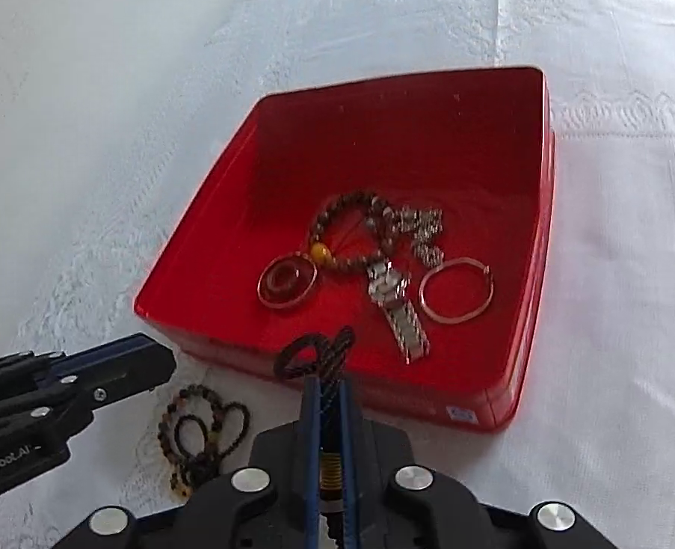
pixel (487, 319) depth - 26.5 cm
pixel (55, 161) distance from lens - 59.1 cm
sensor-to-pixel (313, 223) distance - 35.8 cm
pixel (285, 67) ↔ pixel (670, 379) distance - 54.6 cm
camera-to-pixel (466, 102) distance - 31.8 cm
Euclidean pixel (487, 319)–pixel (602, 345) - 7.2 cm
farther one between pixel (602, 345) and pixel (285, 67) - Pixel (285, 67)
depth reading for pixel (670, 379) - 19.5 cm
